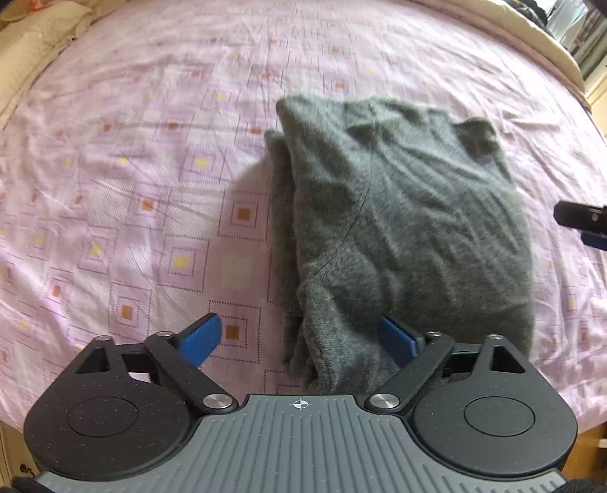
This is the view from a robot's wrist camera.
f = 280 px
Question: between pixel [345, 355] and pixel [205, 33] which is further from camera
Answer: Pixel [205, 33].

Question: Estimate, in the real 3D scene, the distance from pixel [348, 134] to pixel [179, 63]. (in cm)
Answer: 24 centimetres.

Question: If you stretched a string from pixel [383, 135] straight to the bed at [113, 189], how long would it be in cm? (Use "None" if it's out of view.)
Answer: 23 centimetres.

